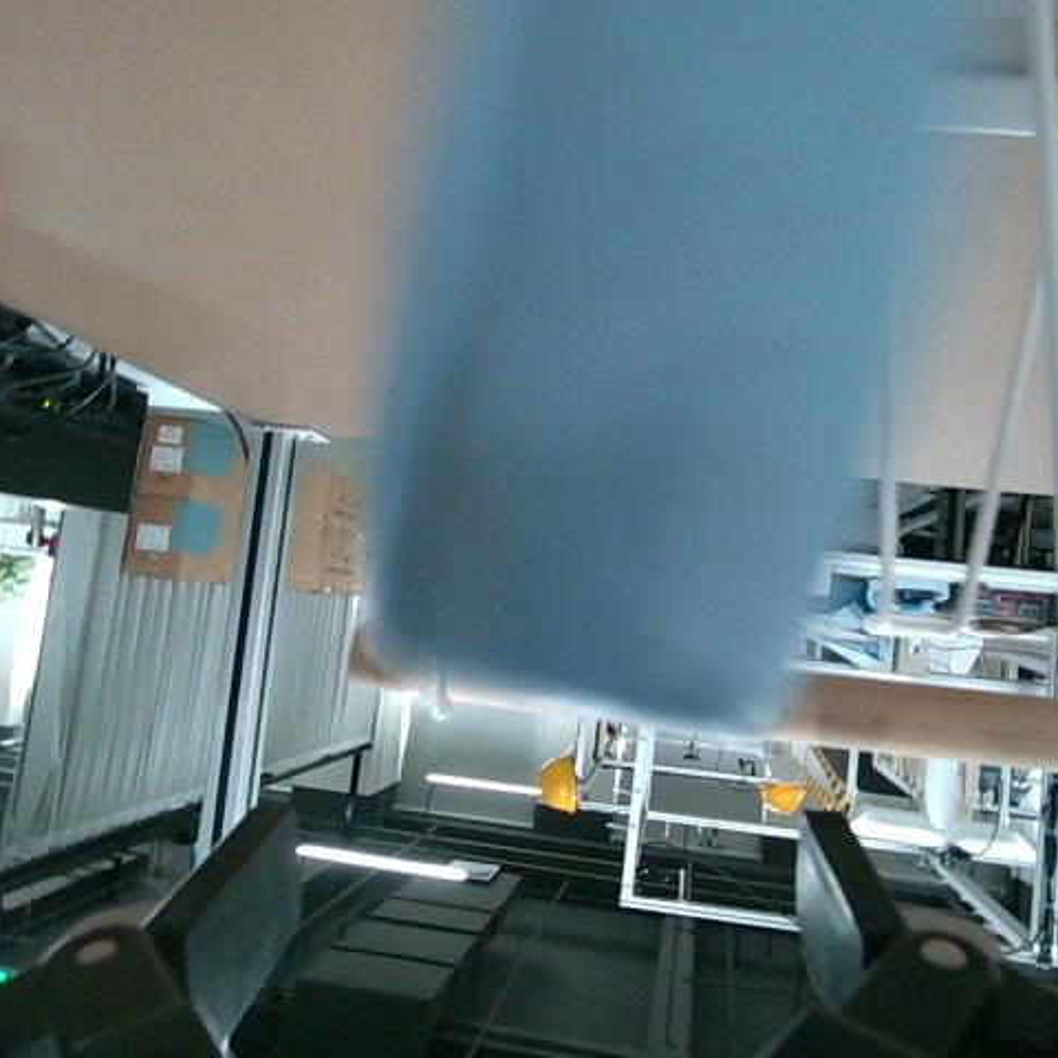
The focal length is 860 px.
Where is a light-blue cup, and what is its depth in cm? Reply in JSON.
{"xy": [653, 353], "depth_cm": 12.9}
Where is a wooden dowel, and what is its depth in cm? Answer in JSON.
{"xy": [1039, 732], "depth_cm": 15.3}
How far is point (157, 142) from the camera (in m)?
0.317
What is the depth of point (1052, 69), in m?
0.221
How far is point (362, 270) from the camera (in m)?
0.423
